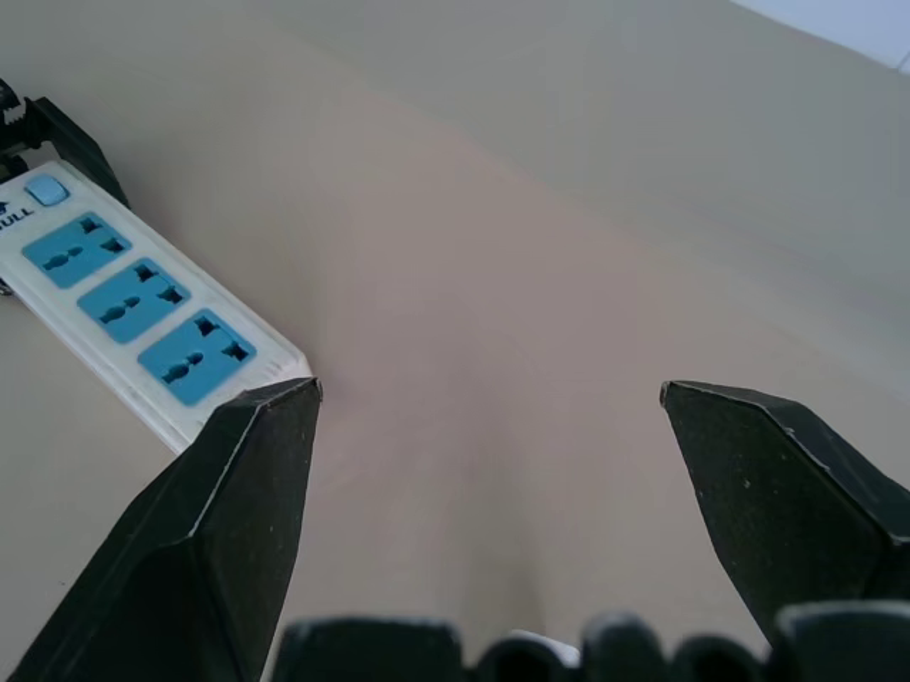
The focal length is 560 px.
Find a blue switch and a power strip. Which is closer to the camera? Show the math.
Blue switch: pixel (43, 188), depth ≈ 27.2 cm
Power strip: pixel (157, 327), depth ≈ 23.4 cm
Compare the depths: 23.4 < 27.2
Answer: power strip
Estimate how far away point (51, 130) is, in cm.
28.6
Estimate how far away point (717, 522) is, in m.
0.084
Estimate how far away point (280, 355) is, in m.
0.235
